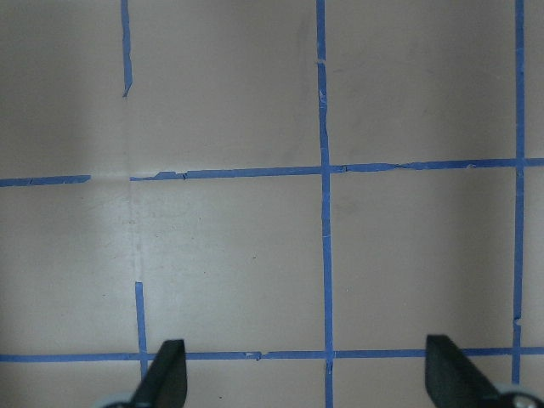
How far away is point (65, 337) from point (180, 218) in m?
0.228

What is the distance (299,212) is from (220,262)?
0.397 feet

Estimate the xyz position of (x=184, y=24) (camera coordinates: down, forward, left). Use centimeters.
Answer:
(-22.2, 48.8, 11.0)

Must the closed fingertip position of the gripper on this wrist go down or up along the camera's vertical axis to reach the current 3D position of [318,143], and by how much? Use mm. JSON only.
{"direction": "up", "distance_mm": 133}

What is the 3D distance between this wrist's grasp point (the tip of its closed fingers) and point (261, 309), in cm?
36.3

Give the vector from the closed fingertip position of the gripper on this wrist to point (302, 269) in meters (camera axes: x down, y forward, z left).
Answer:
(0.027, 0.346, -0.025)

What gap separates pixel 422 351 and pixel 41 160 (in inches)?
21.68

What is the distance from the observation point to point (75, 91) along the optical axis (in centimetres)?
50.2

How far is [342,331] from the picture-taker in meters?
0.510

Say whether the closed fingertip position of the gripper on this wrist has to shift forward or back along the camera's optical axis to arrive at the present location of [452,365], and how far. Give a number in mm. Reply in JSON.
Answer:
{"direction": "back", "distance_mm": 38}

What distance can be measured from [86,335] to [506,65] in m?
0.634

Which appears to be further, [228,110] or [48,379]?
[48,379]

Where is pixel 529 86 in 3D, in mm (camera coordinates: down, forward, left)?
(-142, 472, -308)

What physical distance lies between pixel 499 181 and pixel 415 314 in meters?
0.195

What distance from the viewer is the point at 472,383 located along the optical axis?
11.1cm

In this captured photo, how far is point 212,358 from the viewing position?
1.714ft

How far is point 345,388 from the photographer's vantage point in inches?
20.34

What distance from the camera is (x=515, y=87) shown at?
1.554 ft

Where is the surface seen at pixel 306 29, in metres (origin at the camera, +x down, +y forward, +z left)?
(-0.213, 0.481, -0.040)

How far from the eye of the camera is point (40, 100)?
50.6cm

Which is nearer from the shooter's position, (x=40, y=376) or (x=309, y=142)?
(x=309, y=142)

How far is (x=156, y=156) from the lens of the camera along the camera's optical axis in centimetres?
50.4

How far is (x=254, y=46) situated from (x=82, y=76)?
0.222 m

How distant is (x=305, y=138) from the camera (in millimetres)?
492
